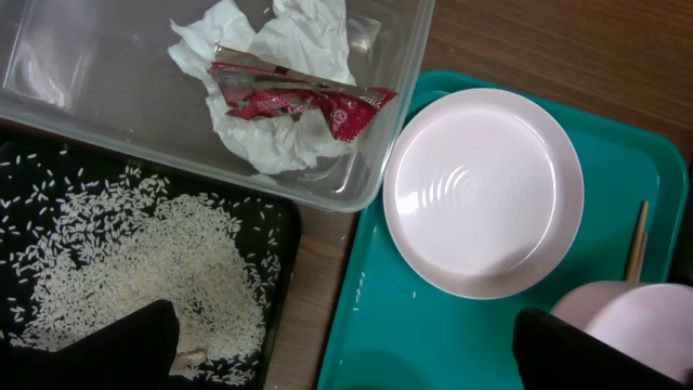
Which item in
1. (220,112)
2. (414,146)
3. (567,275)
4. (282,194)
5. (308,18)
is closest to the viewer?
(282,194)

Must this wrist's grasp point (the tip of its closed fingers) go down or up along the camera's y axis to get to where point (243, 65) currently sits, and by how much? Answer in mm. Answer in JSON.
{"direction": "up", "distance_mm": 123}

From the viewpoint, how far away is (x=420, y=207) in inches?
12.68

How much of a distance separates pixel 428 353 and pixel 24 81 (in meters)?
0.423

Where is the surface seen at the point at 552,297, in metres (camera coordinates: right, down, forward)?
(0.199, 0.098, 0.339)

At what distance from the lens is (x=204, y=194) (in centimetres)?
30.4

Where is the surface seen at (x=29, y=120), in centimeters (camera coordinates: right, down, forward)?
(-24.6, -5.8, 26.9)

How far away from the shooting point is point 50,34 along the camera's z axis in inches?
11.50

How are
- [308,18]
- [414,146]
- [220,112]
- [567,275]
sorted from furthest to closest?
[567,275], [414,146], [220,112], [308,18]

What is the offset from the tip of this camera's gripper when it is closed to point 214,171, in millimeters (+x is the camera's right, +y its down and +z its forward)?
(-87, -50, 137)

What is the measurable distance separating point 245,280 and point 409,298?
150 mm

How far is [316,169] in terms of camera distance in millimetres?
308

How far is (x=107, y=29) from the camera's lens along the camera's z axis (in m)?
0.298

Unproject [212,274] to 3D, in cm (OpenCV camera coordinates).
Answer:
(-11.7, 6.8, 30.4)

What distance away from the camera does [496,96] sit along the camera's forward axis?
1.032 feet

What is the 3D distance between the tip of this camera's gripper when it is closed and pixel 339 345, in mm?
244

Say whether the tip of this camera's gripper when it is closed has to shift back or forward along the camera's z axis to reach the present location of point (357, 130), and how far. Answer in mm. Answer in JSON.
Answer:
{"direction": "forward", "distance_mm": 120}

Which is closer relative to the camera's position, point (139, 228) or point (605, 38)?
point (139, 228)

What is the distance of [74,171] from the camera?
0.292 m

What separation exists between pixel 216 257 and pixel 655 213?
1.400ft

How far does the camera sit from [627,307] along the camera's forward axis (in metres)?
0.242

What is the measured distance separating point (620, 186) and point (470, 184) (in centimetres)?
15.9

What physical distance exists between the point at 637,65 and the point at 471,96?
19.3 centimetres

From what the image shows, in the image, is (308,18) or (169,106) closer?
(308,18)

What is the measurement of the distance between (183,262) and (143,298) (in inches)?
1.75

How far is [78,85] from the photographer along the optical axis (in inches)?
11.63

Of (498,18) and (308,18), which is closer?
(308,18)
